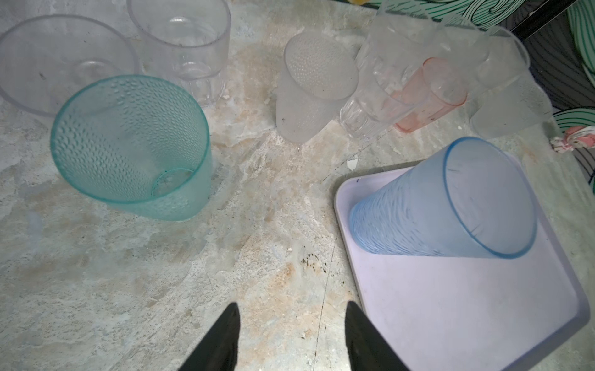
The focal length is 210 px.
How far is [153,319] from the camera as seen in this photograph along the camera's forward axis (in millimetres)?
188

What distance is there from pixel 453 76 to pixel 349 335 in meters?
0.357

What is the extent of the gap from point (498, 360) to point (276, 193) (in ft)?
1.133

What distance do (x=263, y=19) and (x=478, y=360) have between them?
0.533 metres

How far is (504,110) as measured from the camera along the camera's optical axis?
1.146 feet

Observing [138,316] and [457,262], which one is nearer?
[138,316]

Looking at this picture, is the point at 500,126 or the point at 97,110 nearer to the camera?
the point at 97,110

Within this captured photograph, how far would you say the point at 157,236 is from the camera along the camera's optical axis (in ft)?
0.682

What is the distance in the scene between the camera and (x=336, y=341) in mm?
226

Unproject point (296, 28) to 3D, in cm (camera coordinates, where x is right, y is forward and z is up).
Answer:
(-0.3, 35.3, 24.1)

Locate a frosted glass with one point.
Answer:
[314, 85]

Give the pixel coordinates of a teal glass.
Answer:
(132, 146)

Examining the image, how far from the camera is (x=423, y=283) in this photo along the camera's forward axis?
0.274 metres

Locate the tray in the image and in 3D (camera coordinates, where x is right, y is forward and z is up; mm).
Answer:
[453, 306], at (202, 276, -147)

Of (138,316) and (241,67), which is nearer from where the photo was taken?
(138,316)

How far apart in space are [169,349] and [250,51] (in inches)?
13.65

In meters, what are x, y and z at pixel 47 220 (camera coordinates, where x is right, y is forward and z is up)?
(-0.227, 0.187, -0.030)

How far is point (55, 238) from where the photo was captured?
0.185m

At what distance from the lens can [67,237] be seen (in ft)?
0.614

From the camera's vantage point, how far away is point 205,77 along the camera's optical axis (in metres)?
0.218
